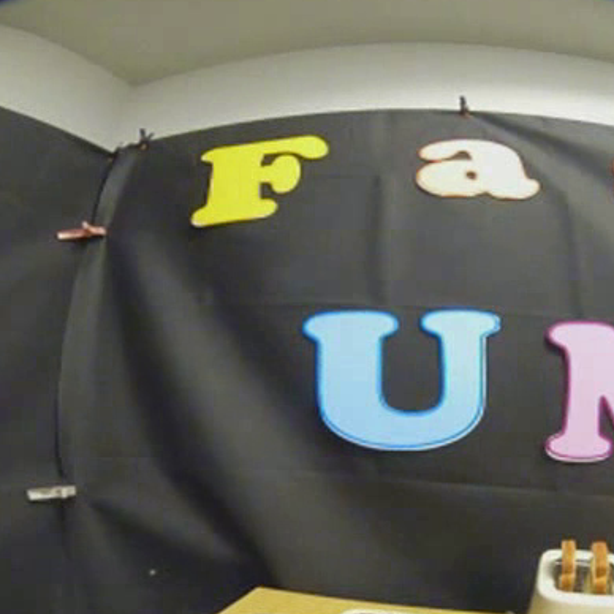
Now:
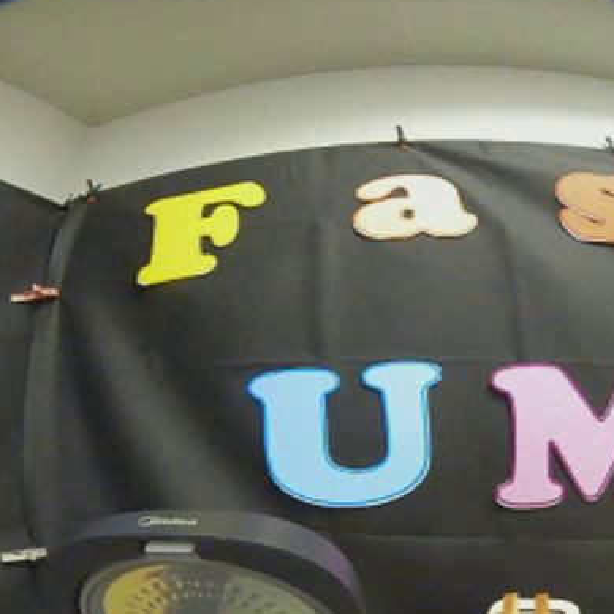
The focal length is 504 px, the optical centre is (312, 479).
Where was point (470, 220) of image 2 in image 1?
[532, 186]
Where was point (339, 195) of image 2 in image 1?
[401, 154]
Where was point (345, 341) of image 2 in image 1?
[404, 287]
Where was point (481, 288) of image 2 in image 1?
[541, 249]
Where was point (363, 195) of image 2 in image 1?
[426, 155]
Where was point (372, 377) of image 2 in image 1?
[431, 323]
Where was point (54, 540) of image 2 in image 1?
[85, 478]
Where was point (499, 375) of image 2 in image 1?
[556, 330]
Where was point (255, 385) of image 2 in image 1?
[311, 324]
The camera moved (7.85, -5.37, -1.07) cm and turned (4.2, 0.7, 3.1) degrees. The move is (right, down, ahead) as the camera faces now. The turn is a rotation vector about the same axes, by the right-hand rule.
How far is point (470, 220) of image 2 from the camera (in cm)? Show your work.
In image 1: (532, 186)
Lens distortion: too large to triangulate
Depth ~ 80.3 cm
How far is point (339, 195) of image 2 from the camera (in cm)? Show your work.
In image 1: (401, 154)
Lens distortion: too large to triangulate
Depth ~ 87.6 cm
